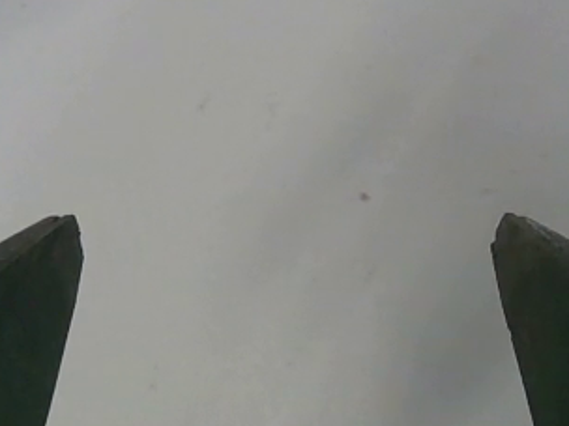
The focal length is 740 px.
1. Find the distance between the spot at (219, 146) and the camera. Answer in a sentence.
Seen from the camera, the spot at (219, 146) lies at a depth of 384 mm.
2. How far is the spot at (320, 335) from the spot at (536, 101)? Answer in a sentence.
Going straight from the spot at (320, 335) to the spot at (536, 101) covers 147 mm.
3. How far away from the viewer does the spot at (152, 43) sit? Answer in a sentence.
The distance from the camera to the spot at (152, 43) comes out to 414 mm.
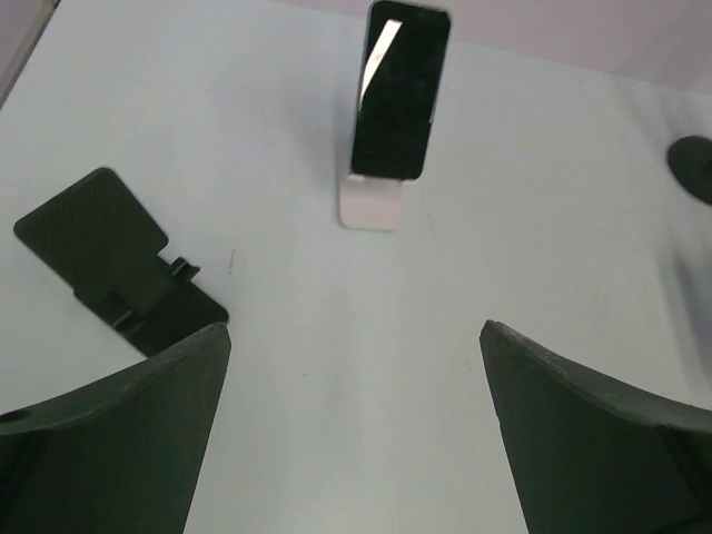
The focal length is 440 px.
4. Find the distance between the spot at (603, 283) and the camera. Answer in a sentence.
Seen from the camera, the spot at (603, 283) lies at a depth of 490 mm.
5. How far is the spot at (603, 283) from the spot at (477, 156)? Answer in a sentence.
Going straight from the spot at (603, 283) to the spot at (477, 156) covers 207 mm.
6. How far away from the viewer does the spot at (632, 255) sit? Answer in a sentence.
The distance from the camera to the spot at (632, 255) comes out to 516 mm.
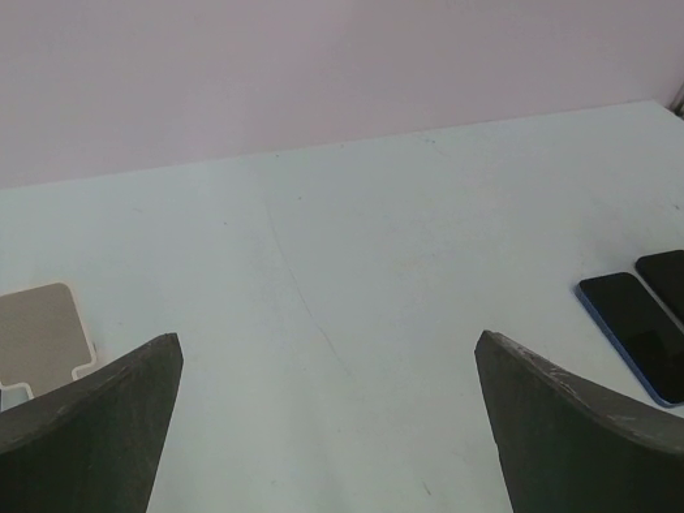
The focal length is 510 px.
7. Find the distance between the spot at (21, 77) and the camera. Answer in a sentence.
Seen from the camera, the spot at (21, 77) lies at a depth of 514 mm.
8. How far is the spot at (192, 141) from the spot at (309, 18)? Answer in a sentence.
Going straight from the spot at (192, 141) to the spot at (309, 18) covers 199 mm.
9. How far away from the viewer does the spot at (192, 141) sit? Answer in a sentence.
The distance from the camera to the spot at (192, 141) comes out to 623 mm.
